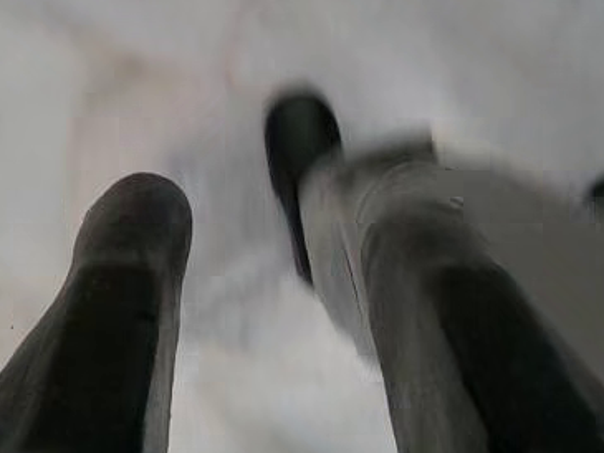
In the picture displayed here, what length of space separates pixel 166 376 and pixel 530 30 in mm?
629

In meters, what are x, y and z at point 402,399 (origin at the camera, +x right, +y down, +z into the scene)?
(0.012, 0.021, 0.085)

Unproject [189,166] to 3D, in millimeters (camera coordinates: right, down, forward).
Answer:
(-106, -56, 622)

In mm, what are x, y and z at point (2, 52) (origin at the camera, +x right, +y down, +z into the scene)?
(-278, -162, 591)

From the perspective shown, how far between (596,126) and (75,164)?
487 mm

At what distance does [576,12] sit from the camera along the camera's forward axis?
63.0 cm

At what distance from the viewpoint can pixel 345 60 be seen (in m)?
0.619

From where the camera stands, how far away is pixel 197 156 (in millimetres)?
622

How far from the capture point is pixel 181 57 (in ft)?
1.985

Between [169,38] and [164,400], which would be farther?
[169,38]

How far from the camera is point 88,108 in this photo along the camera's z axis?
0.606m

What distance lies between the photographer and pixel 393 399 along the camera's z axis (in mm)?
91

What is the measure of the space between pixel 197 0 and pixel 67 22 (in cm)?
12.2

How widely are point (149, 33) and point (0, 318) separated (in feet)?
1.022

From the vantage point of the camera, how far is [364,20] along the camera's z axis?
0.615m

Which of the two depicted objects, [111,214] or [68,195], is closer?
[111,214]

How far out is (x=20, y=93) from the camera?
1.964 feet

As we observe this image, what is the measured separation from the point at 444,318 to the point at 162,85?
22.54 inches

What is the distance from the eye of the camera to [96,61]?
599 millimetres

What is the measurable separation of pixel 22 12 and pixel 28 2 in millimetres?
11
